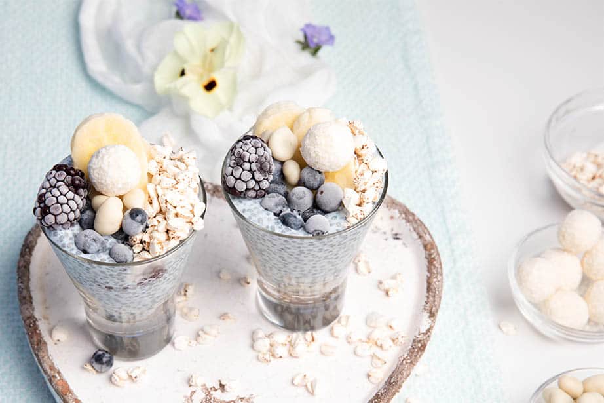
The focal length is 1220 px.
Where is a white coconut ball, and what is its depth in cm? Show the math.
Pixel: (328, 146)
Opposite edges: (305, 160), (351, 132)
Size in the image = √((351 - 305)² + (160 - 132)²) = 54 px
Real size ≈ 2.6 cm
Depth = focal length × real size / size in the image = 1220 × 2.6 / 54 = 58.7 cm
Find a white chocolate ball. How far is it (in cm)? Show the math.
Pixel: (114, 170)
Opposite edges: (88, 173), (140, 167)
Size in the image = √((140 - 88)² + (173 - 167)²) = 52 px
Real size ≈ 2.4 cm
Depth = focal length × real size / size in the image = 1220 × 2.4 / 52 = 56.3 cm
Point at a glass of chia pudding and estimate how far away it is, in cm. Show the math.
Pixel: (124, 229)
Opposite edges: (112, 113), (135, 357)
Size in the image = √((135 - 112)² + (357 - 113)²) = 245 px
Real size ≈ 11.6 cm
Depth = focal length × real size / size in the image = 1220 × 11.6 / 245 = 57.8 cm
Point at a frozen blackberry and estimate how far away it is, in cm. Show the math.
Pixel: (61, 197)
Opposite edges: (49, 227), (73, 168)
Size in the image = √((73 - 49)² + (227 - 168)²) = 64 px
Real size ≈ 3.0 cm
Depth = focal length × real size / size in the image = 1220 × 3.0 / 64 = 57.2 cm
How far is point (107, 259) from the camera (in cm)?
56.4
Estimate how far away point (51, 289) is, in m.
0.657
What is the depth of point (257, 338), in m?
0.650
